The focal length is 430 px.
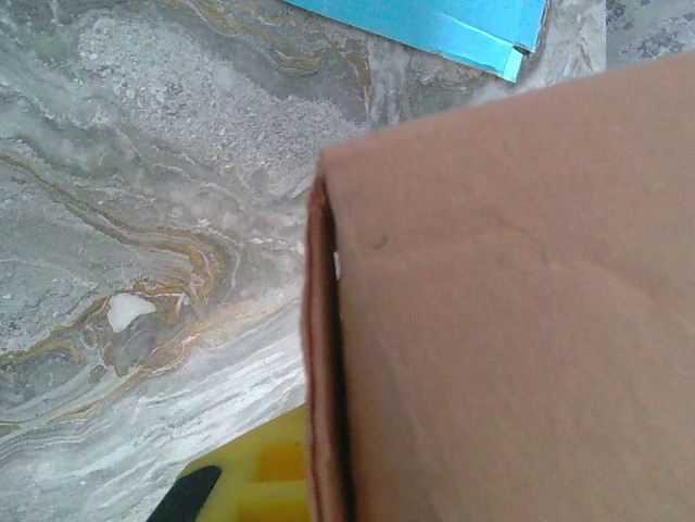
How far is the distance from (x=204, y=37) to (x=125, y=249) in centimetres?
11.1

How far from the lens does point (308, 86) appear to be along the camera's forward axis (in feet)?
0.827

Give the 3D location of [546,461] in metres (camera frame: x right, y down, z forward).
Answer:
(0.015, 0.015, 0.032)

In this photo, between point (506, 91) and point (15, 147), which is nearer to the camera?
point (15, 147)

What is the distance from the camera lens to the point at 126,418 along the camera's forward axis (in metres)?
0.219

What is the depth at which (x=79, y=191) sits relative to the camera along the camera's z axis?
7.35 inches

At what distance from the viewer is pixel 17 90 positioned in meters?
0.167

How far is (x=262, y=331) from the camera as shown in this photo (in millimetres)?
264

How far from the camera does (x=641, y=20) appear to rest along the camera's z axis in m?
0.543

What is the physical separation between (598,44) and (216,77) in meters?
0.477

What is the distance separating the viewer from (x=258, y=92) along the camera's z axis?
0.764 feet

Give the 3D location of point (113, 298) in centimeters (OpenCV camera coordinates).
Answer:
(-11.6, 1.8, 20.4)

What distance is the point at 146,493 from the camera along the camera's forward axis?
0.768 feet

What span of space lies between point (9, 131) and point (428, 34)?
0.253 meters

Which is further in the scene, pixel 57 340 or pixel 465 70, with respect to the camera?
pixel 465 70

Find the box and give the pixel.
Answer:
(510, 305)

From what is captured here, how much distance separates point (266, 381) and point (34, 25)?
213 mm

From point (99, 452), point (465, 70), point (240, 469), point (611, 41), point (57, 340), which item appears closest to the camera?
point (240, 469)
